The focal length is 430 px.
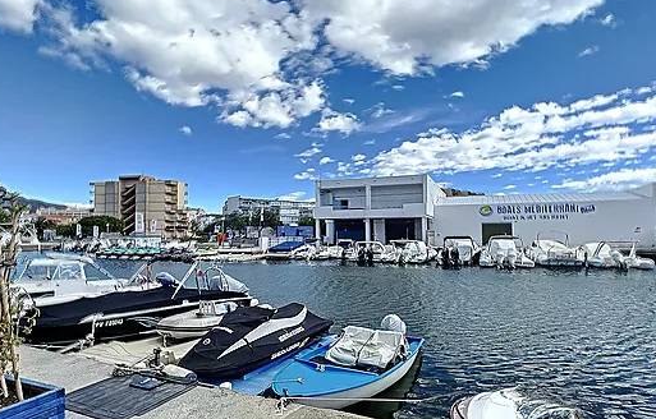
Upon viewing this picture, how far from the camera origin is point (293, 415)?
198 inches

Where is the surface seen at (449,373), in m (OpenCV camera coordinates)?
(3.14, 4.25, 10.88)

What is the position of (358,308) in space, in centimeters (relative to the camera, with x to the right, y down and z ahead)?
(157, 498, 2140)

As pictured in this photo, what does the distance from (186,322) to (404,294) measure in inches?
650

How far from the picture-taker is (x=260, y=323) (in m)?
10.1

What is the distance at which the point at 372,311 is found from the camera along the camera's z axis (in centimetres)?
2050

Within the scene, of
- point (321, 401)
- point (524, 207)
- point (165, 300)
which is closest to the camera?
point (321, 401)

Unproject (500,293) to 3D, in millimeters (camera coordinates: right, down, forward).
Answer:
(10480, 5107, 25592)

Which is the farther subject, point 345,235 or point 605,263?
point 345,235

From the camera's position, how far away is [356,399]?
7.84 metres

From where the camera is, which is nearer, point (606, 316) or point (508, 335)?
point (508, 335)

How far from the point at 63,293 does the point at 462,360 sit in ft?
44.2

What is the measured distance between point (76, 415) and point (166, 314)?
329 inches

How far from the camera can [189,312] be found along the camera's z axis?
13584 millimetres

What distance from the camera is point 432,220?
69554mm

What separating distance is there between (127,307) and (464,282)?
81.3ft

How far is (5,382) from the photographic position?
3.97 m

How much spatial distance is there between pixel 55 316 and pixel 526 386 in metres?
12.0

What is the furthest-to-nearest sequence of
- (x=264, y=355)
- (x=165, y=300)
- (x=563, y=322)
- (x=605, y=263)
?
(x=605, y=263)
(x=563, y=322)
(x=165, y=300)
(x=264, y=355)

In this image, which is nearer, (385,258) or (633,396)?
(633,396)

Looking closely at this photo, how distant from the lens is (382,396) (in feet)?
29.1

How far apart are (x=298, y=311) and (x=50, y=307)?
7034mm

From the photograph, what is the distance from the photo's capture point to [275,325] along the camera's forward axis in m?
10.1
